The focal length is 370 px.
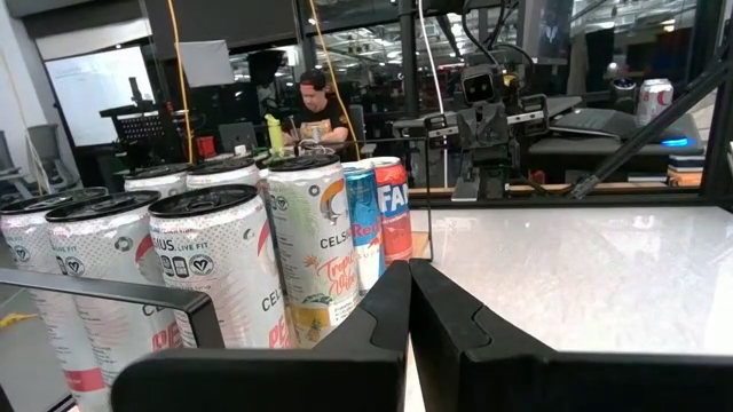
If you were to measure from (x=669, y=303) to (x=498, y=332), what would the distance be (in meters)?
0.448

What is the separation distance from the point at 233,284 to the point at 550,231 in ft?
1.796

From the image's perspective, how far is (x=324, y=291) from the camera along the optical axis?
0.277 m

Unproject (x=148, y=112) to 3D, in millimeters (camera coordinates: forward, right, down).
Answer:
(2313, -1393, -612)

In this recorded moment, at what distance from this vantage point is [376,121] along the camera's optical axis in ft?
11.582

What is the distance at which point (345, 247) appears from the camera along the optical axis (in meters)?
0.277

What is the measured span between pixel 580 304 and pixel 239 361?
1.482 feet

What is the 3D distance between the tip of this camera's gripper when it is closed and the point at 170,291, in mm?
95

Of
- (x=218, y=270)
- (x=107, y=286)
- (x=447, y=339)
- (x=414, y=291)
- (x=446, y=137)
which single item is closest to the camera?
(x=447, y=339)

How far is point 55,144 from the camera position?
12.364ft

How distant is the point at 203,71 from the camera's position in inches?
121.77

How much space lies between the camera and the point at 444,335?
67 mm

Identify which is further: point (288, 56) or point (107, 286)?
point (288, 56)

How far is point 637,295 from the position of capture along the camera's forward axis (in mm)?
409

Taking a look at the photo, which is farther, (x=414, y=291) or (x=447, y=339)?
(x=414, y=291)

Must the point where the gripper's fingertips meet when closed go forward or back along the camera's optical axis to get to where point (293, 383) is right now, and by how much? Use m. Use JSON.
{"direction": "back", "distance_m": 0.074}

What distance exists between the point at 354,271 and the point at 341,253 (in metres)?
0.024

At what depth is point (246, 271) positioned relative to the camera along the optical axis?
0.611ft

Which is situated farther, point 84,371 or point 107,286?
point 84,371

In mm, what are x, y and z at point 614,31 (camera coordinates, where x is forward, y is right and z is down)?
(3086, 2059, -1503)

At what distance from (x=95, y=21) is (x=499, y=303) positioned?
14.936ft

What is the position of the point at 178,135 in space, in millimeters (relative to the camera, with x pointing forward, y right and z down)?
(2342, -1218, -473)

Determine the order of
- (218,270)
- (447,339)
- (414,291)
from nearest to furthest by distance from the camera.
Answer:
(447,339)
(414,291)
(218,270)

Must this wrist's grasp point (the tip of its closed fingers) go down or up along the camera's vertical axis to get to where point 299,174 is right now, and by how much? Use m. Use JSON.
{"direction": "up", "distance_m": 0.043}

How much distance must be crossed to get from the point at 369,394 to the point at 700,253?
0.621 m

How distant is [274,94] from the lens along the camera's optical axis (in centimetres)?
338.6

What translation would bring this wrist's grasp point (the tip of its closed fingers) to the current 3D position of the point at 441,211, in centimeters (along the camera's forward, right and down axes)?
(63.9, 13.4, -1.7)
